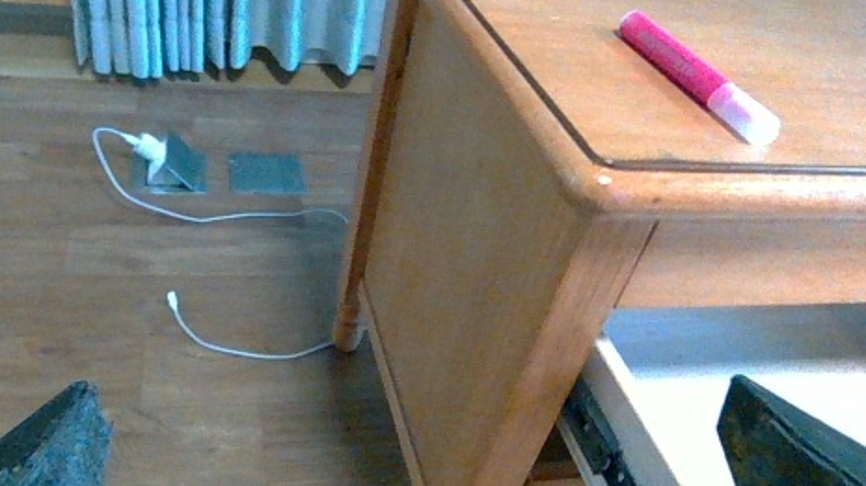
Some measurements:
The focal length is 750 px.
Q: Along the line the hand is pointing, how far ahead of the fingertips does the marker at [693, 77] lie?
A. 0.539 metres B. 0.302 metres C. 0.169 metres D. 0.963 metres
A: B
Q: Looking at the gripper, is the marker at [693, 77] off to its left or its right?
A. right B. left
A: A
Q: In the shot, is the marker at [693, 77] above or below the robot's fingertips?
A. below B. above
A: B
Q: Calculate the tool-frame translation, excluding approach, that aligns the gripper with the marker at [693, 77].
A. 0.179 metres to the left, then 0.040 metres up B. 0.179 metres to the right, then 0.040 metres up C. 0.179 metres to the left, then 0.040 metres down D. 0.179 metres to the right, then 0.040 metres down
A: D
